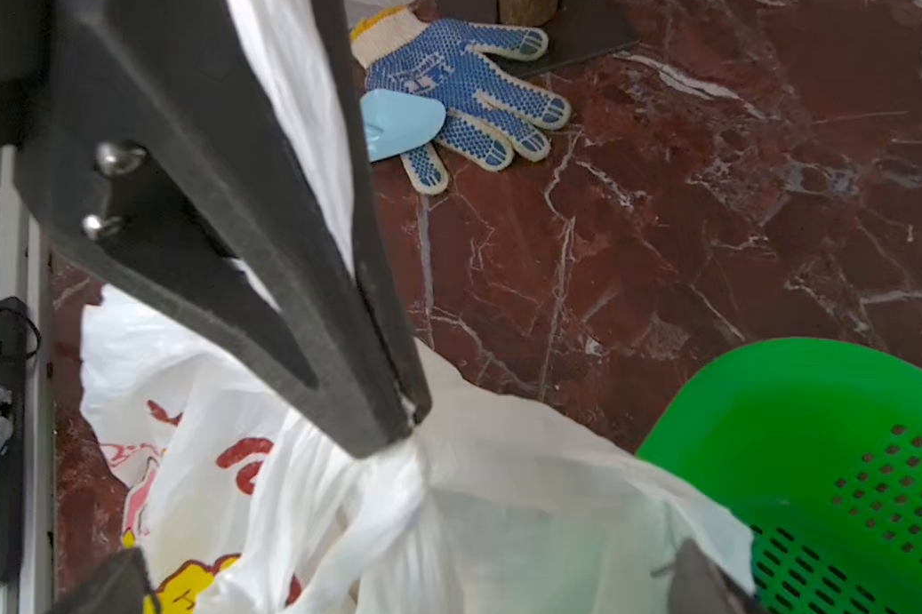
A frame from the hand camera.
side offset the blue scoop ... 0.5 centimetres left.
